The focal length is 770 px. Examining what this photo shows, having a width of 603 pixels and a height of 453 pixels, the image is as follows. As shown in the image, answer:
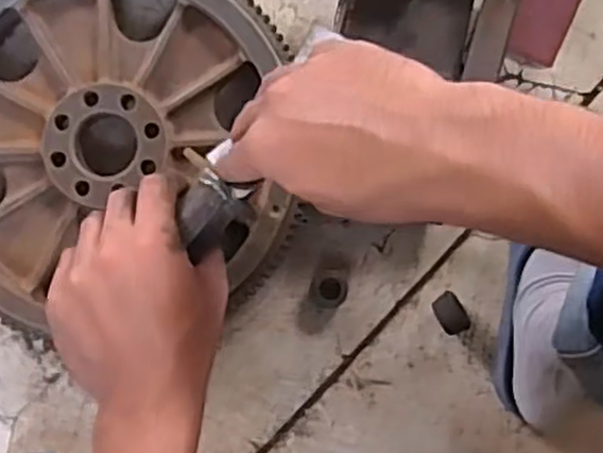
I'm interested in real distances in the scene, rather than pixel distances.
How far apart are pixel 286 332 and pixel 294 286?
0.04 meters

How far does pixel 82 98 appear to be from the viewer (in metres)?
0.62

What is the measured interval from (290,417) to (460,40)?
0.35 metres

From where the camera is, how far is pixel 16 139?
63.2cm

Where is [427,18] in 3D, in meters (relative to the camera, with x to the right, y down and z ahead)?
(0.104, -0.171, 0.631)

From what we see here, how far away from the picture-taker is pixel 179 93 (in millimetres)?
611

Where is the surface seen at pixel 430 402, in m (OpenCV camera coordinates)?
(0.109, 0.149, 0.650)

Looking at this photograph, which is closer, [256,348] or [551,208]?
[551,208]

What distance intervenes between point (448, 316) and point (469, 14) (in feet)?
0.82

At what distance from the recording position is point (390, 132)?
11.39 inches

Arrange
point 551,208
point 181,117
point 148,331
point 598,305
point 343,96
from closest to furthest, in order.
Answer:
point 551,208 → point 343,96 → point 148,331 → point 598,305 → point 181,117

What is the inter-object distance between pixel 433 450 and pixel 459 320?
116 mm

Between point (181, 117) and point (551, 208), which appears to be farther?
point (181, 117)

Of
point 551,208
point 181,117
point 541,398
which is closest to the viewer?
point 551,208

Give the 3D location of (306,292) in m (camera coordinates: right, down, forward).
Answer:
(0.004, 0.056, 0.649)

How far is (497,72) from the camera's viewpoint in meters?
0.63

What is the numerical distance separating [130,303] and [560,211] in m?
0.22

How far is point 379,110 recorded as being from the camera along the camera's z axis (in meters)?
0.29

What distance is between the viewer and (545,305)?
548mm

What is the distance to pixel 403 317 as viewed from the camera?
648mm

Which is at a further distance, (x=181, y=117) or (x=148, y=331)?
(x=181, y=117)

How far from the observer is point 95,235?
410mm

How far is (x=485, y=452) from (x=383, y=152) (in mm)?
435
